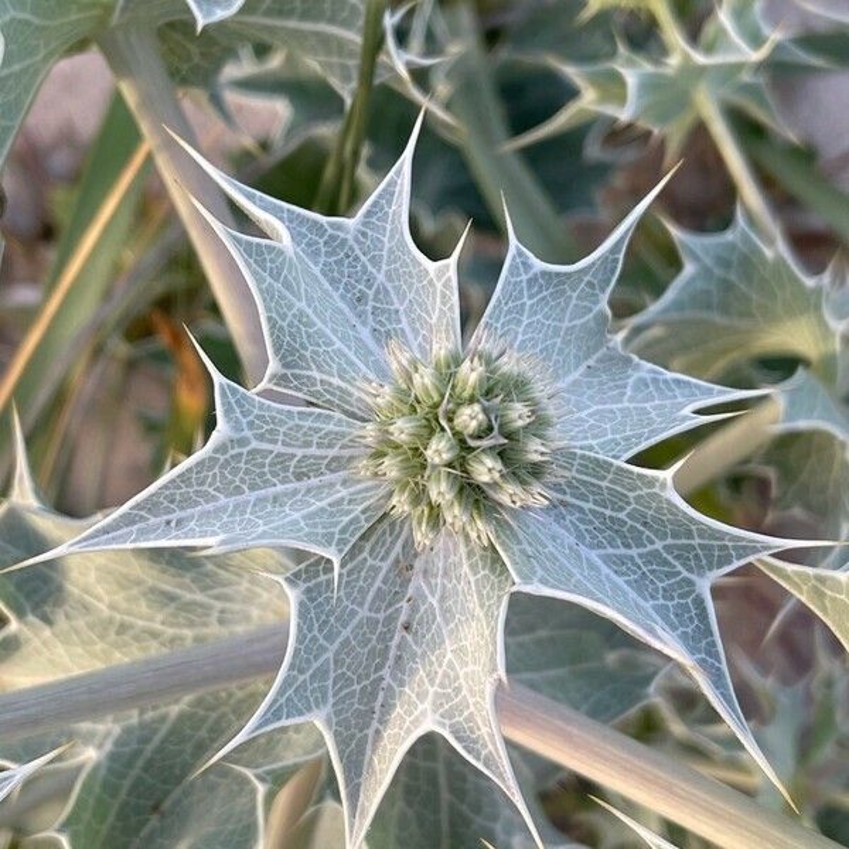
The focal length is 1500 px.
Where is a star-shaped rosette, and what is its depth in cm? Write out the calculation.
Position in the image: (439, 483)
Opposite edges: (195, 154), (773, 777)
Apparent size = √((773 - 195)² + (777 - 154)²) = 850 px
Real size ≈ 8.5 cm
Distance = focal length × real size / apparent size = 1500 × 8.5 / 850 = 15.0 cm
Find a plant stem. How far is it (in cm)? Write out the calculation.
Position in the image: (186, 180)
Opposite edges: (120, 27), (262, 372)
Apparent size = √((262 - 120)² + (372 - 27)²) = 373 px
Real size ≈ 4.3 cm
Distance = focal length × real size / apparent size = 1500 × 4.3 / 373 = 17.3 cm
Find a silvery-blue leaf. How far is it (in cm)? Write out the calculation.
Position in the image: (255, 486)
Opposite edges: (54, 553), (362, 454)
Apparent size = √((362 - 54)² + (553 - 454)²) = 324 px
Real size ≈ 3.1 cm
Distance = focal length × real size / apparent size = 1500 × 3.1 / 324 = 14.4 cm
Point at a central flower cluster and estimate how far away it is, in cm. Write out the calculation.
Position in the image: (457, 439)
Opposite edges: (435, 355), (486, 544)
Apparent size = √((486 - 435)² + (544 - 355)²) = 196 px
Real size ≈ 2.0 cm
Distance = focal length × real size / apparent size = 1500 × 2.0 / 196 = 15.3 cm
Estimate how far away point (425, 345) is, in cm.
15.8
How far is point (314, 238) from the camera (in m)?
0.153
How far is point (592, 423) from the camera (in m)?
0.155
